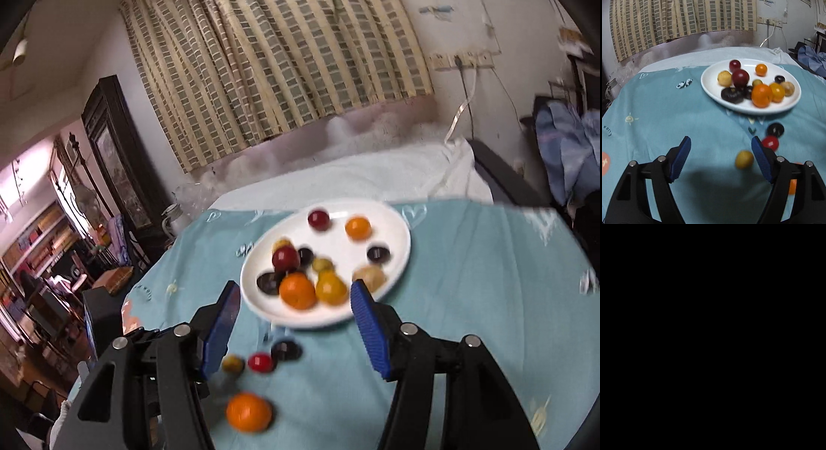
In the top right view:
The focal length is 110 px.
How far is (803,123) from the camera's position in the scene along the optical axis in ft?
0.533

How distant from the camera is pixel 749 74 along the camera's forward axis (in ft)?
1.000

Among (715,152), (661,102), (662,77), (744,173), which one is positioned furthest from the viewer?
(662,77)

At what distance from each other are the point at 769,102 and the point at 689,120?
0.514ft

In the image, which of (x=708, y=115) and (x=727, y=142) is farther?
(x=708, y=115)

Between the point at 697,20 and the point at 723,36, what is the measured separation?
308 millimetres

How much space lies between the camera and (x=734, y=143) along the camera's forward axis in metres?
0.164

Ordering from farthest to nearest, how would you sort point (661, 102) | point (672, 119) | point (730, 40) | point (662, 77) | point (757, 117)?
1. point (730, 40)
2. point (662, 77)
3. point (661, 102)
4. point (672, 119)
5. point (757, 117)

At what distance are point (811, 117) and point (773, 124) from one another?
11.6 centimetres

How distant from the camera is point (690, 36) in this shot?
81.9cm

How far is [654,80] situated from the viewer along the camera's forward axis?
1.158 feet

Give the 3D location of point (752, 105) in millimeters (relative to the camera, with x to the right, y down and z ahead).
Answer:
(78, -14, 209)

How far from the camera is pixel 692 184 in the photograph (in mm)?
124

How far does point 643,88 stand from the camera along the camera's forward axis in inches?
12.89

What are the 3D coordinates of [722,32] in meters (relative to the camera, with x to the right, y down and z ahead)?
(0.072, -0.756, 0.829)

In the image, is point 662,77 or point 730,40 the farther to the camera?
point 730,40

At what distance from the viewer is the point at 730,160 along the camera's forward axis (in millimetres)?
147

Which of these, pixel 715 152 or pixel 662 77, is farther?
pixel 662 77

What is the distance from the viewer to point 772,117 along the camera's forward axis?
0.188 meters

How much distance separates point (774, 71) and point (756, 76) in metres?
0.069

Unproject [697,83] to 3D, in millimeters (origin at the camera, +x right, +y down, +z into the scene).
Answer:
(-46, -77, 284)

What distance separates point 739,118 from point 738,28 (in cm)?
87.2

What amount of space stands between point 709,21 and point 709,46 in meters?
0.277
